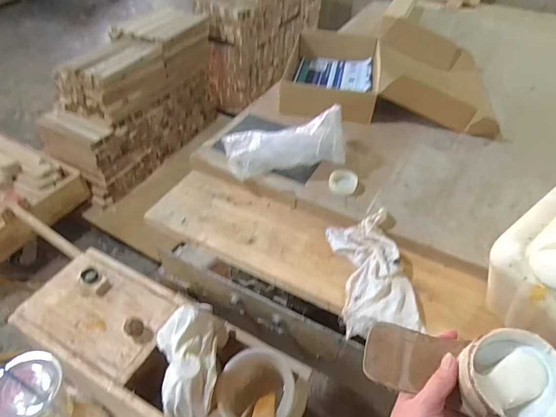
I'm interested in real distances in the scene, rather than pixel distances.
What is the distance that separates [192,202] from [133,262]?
122.4cm

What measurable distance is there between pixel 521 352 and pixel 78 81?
174.1 centimetres

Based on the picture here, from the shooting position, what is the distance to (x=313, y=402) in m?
1.248

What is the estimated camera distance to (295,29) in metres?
2.360

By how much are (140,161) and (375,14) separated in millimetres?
1205

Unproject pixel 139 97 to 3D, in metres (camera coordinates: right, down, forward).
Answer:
(-0.617, -0.495, 1.723)

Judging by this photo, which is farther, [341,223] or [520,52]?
[520,52]

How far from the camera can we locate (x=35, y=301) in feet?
2.316

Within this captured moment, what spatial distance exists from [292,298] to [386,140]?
36.6 cm

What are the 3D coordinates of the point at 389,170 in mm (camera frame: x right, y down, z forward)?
(203, -69, 699)

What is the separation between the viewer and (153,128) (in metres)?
1.865

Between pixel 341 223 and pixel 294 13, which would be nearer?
pixel 341 223

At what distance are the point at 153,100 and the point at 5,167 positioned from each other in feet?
2.211

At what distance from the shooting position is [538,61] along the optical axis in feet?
3.342

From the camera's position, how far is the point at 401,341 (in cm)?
39.9

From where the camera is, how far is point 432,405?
34.6cm

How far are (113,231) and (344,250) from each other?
4.430ft

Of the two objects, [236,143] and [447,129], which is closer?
[236,143]

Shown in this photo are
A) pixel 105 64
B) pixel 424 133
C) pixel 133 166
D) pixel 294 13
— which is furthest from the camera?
pixel 294 13

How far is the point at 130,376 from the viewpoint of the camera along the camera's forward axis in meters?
0.628

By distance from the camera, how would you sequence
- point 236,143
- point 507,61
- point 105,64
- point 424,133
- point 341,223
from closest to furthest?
point 341,223 < point 236,143 < point 424,133 < point 507,61 < point 105,64

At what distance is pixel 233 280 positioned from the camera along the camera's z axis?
25.80 inches

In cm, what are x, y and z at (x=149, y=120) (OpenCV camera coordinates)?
(-60.9, -41.7, 182.3)
